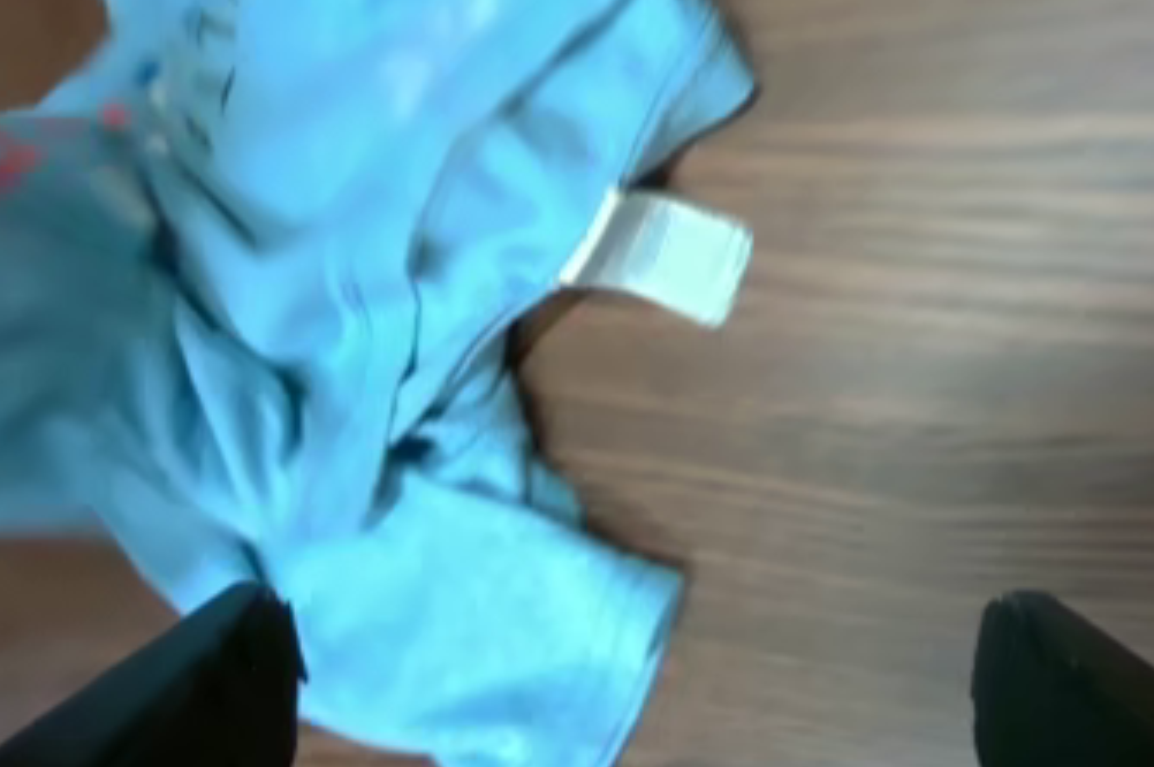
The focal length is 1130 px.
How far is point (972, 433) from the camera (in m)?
0.264
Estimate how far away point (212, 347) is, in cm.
29.4
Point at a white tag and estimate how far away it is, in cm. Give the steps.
Pixel: (661, 253)
Opposite edges: (646, 298), (674, 201)
Span in pixels = √((674 − 646)² + (298 − 201)²) = 101 px
True span ≈ 2.6 cm
Distance from the camera = focal length × true span ÷ span in pixels = 1130 × 2.6 ÷ 101 = 29.1 cm
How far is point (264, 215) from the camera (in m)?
0.296
